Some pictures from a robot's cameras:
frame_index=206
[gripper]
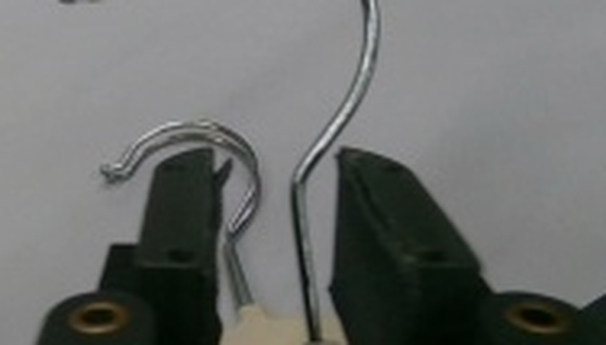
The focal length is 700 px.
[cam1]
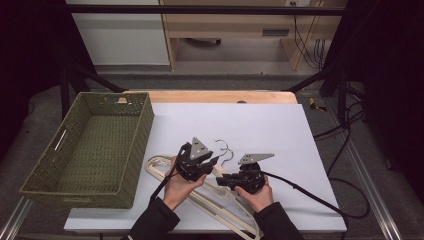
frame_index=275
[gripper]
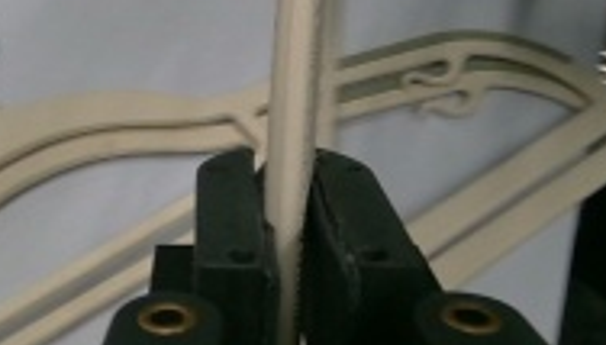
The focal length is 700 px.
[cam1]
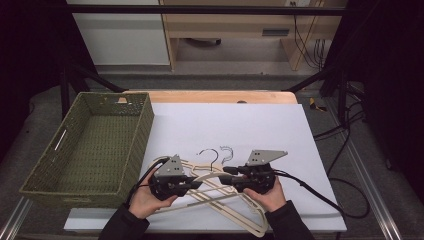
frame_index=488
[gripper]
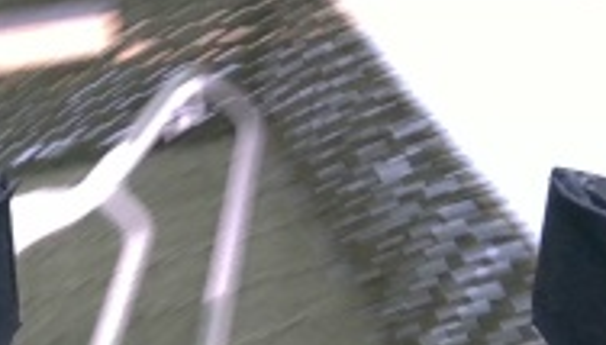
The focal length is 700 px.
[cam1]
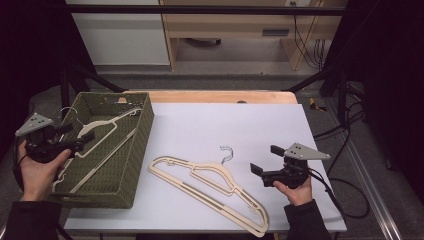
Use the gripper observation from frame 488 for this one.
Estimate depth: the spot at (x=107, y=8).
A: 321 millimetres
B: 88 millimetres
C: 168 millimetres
A: 321 millimetres
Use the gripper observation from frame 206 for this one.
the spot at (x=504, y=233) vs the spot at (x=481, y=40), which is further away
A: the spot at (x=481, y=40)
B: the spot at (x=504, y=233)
A: the spot at (x=481, y=40)
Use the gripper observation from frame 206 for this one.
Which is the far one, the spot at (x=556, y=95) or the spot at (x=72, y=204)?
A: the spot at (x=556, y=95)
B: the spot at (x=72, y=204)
A: the spot at (x=556, y=95)
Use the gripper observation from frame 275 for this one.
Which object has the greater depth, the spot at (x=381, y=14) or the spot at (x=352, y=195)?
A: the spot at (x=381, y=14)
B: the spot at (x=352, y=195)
A: the spot at (x=381, y=14)
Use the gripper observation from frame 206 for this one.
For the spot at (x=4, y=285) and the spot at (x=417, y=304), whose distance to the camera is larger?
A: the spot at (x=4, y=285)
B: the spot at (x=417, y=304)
A: the spot at (x=4, y=285)
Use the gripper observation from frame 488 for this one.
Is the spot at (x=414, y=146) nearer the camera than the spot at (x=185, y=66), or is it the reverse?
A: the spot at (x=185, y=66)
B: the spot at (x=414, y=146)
B: the spot at (x=414, y=146)
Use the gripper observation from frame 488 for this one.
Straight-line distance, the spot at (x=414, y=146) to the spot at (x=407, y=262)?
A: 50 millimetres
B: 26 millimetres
A: 50 millimetres
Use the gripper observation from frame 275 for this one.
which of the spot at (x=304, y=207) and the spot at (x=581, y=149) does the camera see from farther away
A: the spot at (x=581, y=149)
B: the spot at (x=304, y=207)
A: the spot at (x=581, y=149)
